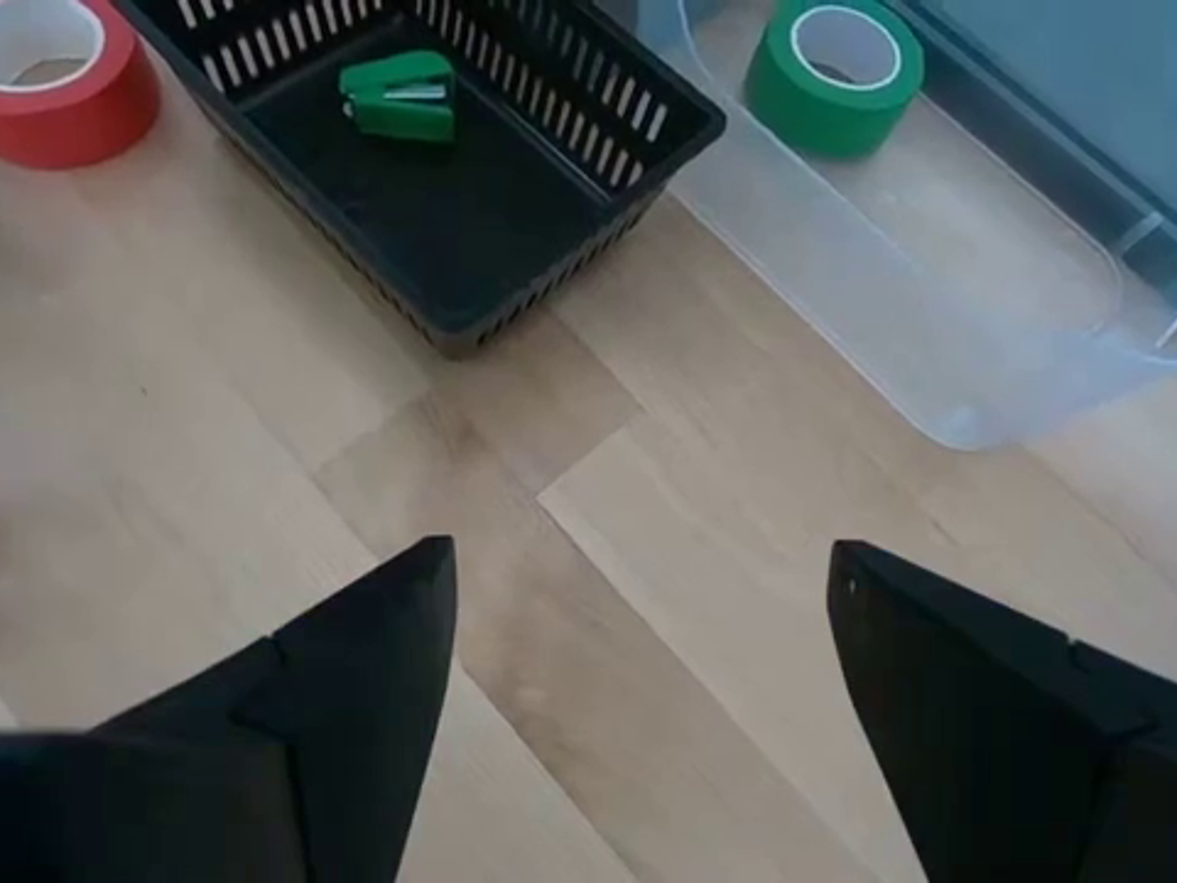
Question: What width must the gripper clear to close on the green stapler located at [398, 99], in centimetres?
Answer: 3.6

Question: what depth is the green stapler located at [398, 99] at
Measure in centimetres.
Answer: 27.2

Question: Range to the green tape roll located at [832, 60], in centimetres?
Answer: 30.3

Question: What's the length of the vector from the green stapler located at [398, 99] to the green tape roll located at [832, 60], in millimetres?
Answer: 164

